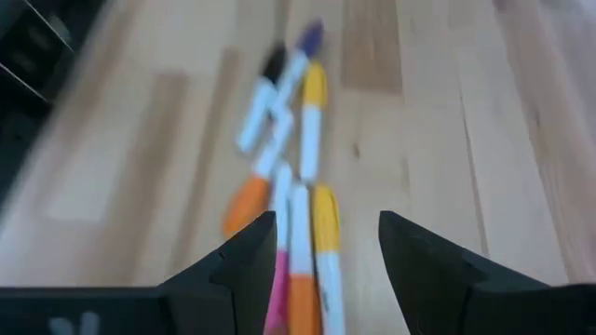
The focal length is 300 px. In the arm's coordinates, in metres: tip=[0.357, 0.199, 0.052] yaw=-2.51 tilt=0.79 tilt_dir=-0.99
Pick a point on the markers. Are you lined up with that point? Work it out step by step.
Markers: pixel (299, 223)
Spot straight below the gripper: (313, 248)
Offset right in the image: about -0.006 m
Offset up in the image: about 0.013 m
Image right, in the arm's axes = (cos(yaw), sin(yaw)) = (cos(-2.51), sin(-2.51)) = (-0.807, -0.590)
Image up, in the arm's axes = (-sin(yaw), cos(yaw)) = (0.590, -0.807)
Move = offset right * image right + offset up * image up = -0.006 * (-0.807, -0.590) + 0.013 * (0.590, -0.807) = (0.013, -0.007) m
New position = tip + move = (0.357, 0.199) + (0.013, -0.007) = (0.370, 0.192) m
Distance to move = sqrt(0.013^2 + (-0.007)^2) = 0.015 m
Lined up (within 0.02 m)? 0.015 < 0.02, so yes
